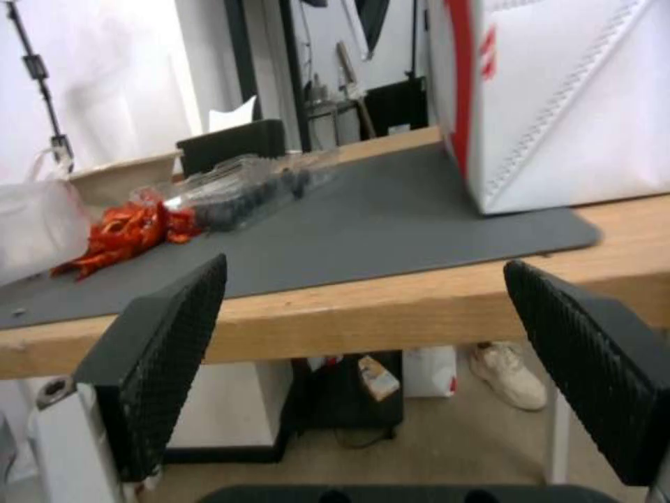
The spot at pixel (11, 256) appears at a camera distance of 29.4 centimeters.
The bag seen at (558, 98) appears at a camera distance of 20.4 centimeters.
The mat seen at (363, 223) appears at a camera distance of 28.2 centimeters.
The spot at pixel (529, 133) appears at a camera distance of 21.4 centimeters.
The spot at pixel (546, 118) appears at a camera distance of 20.9 centimeters.
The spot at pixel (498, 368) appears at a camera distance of 117.8 centimeters.
